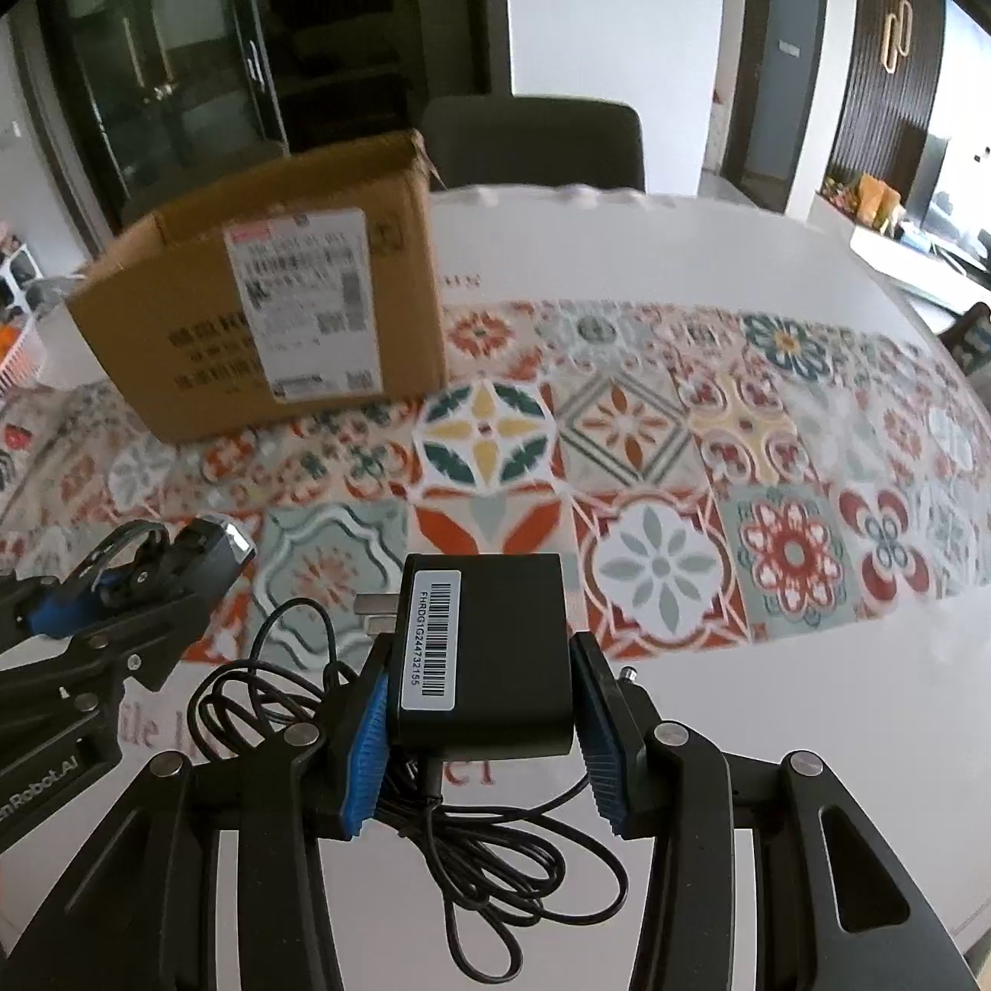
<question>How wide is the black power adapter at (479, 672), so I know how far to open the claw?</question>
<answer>roughly 0.040 m</answer>
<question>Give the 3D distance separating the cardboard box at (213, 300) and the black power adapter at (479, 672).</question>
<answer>roughly 0.245 m</answer>
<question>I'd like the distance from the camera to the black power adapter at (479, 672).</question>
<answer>roughly 0.101 m</answer>
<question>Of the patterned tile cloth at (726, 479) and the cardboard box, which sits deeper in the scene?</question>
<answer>the patterned tile cloth</answer>
